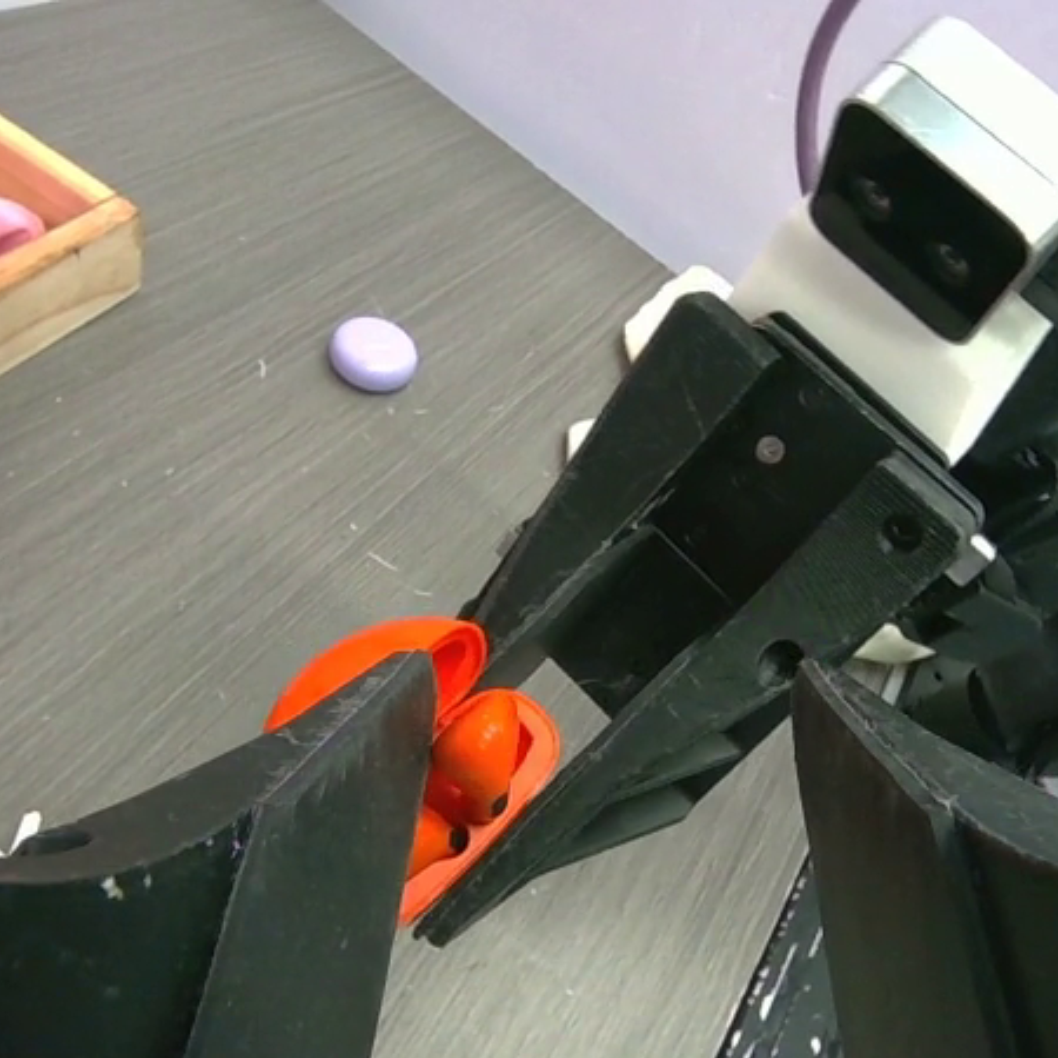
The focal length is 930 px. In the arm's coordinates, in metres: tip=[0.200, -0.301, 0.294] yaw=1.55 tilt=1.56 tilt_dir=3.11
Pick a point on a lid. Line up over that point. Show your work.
Lid: pixel (457, 645)
Where the gripper would land: (556, 740)
Gap right in the picture ~ -0.023 m
Gap up in the picture ~ 0.007 m
Picture right, in the arm's axes = (cos(yaw), sin(yaw)) = (cos(1.55), sin(1.55)) = (0.021, 1.000)
Picture up, in the arm's axes = (-sin(yaw), cos(yaw)) = (-1.000, 0.021)
Move = gap right * picture right + gap up * picture up = -0.023 * (0.021, 1.000) + 0.007 * (-1.000, 0.021) = (-0.007, -0.023) m
Goal = tip + move = (0.200, -0.301) + (-0.007, -0.023) = (0.193, -0.324) m
Length of the move = sqrt((-0.007)**2 + (-0.023)**2) = 0.024 m
Lined up before the move (within 0.02 m)? 0.024 >= 0.02, so no
